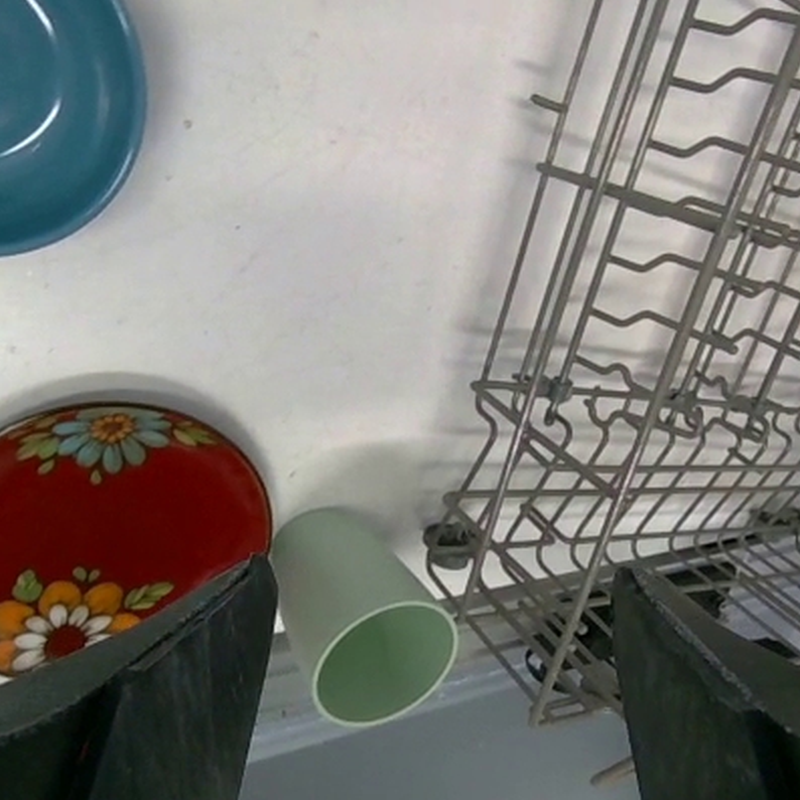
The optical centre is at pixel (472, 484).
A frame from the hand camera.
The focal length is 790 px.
Vector, fingertips to the pale green cup, camera axes x right, y down, z forward, inches.
Answer: [-1.8, 2.7, 11.3]
